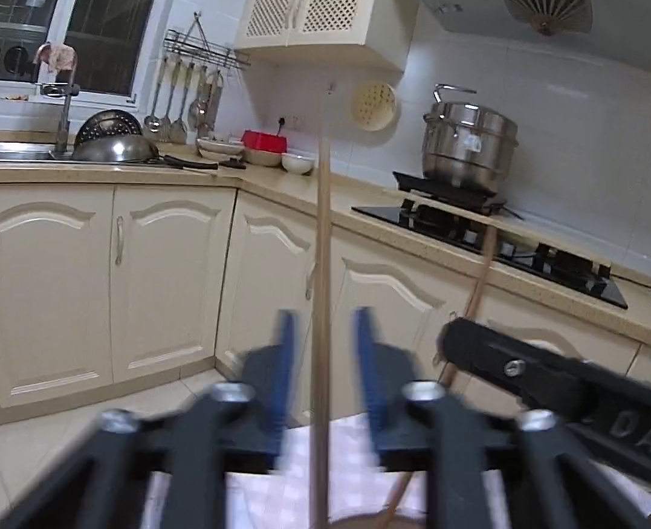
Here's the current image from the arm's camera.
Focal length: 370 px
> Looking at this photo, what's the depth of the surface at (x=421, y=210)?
~1.03m.
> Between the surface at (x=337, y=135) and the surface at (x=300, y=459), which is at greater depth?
The surface at (x=337, y=135).
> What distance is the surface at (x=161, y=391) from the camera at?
~1.21m.
